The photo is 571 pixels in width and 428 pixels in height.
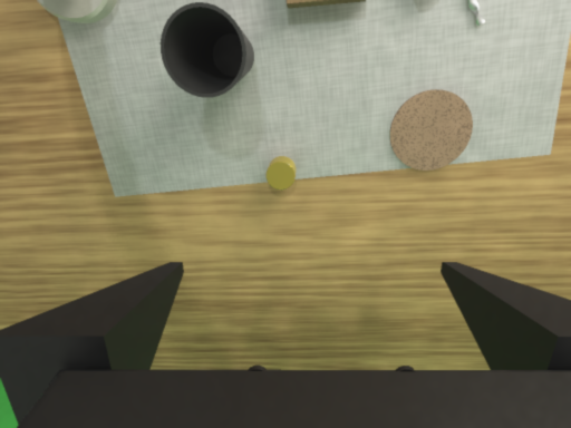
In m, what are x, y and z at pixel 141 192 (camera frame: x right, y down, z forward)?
(-0.181, -0.027, 0.447)

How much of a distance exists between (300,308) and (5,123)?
43.7cm

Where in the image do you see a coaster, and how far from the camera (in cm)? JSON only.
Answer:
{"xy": [431, 129], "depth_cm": 39.3}

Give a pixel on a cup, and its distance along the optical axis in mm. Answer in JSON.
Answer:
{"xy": [205, 50], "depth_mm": 356}

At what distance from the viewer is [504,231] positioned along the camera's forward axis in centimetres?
43.9

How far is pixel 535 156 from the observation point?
0.402 metres

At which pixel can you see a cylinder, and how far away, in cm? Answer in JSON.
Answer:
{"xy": [281, 173], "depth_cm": 39.9}

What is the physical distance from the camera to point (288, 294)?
1.623ft

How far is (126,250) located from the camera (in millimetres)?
483

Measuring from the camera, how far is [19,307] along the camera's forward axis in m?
0.533

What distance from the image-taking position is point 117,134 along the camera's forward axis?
16.55 inches

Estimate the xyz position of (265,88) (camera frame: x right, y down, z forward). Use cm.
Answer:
(-2.1, -13.8, 39.0)

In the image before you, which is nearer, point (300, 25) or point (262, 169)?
point (300, 25)

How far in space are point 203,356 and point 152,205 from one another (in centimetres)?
25.2

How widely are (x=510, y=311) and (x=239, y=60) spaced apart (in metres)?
0.353

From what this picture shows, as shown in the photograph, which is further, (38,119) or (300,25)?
(38,119)

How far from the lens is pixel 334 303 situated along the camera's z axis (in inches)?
19.52

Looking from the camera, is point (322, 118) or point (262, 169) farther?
point (262, 169)

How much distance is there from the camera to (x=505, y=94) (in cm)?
37.8

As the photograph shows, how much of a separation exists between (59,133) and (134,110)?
100 mm
